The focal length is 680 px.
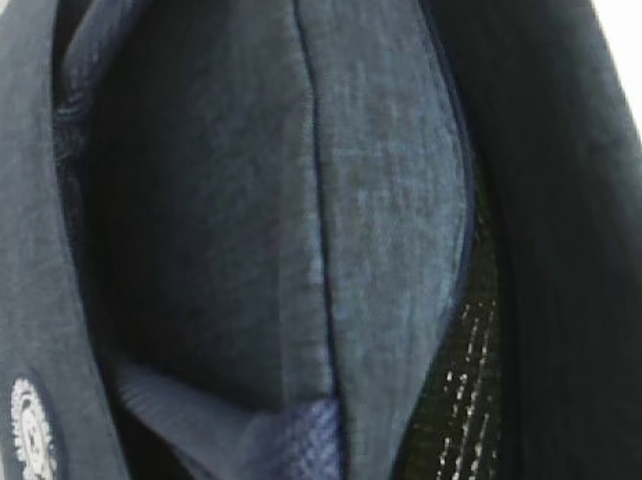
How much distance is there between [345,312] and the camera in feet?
0.283

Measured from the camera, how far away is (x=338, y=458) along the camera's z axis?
8.4cm

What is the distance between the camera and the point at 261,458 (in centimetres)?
8.5

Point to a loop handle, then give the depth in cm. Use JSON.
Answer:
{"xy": [280, 465], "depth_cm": 8.3}

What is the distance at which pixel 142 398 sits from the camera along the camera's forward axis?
0.120 meters

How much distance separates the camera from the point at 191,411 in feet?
0.353

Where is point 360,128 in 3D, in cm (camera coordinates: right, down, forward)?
(0.5, -1.5, 9.4)

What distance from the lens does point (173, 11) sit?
0.381 ft

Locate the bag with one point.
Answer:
(377,196)

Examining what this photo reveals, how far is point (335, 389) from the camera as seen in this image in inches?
3.33

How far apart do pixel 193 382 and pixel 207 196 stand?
0.033 meters

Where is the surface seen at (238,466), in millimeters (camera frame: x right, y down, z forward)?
(-11, 29, 89)

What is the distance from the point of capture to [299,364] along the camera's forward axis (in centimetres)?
8.6
